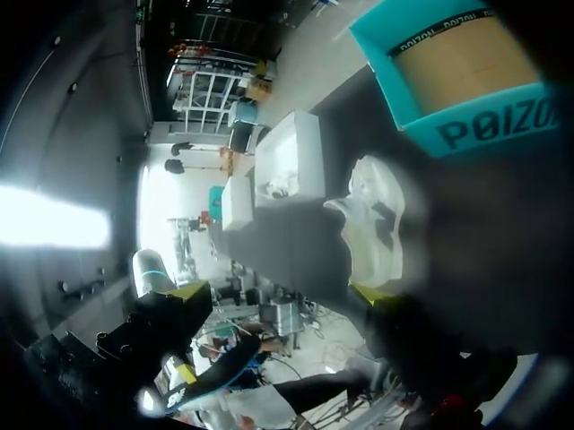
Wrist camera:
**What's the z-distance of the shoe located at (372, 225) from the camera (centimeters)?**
approx. 32.1 centimeters

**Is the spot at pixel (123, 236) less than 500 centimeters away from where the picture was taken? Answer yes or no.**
yes

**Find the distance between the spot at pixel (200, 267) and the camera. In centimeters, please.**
approx. 379.8 centimeters

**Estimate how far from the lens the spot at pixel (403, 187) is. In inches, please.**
approx. 13.3 inches

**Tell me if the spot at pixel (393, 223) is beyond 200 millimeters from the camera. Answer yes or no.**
yes

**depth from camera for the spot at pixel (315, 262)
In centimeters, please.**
approx. 62.5 centimeters

